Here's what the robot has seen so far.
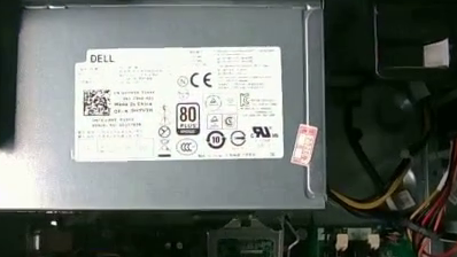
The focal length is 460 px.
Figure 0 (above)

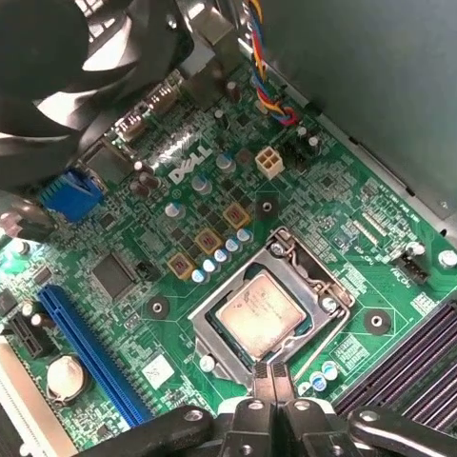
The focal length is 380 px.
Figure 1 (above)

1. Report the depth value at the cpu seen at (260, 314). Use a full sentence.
The cpu seen at (260, 314) appears at a camera distance of 176 millimeters.
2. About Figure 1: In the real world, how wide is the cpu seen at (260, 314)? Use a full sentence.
The width of the cpu seen at (260, 314) is 32 millimeters.
